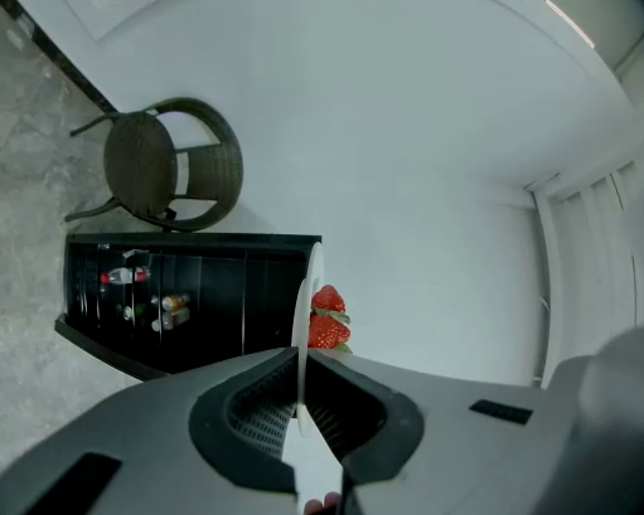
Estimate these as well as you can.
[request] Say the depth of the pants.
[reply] Pants not visible
[request] Locate the chair and estimate the distance from the camera (centimetres).
[reply] (165, 168), 63.9 cm
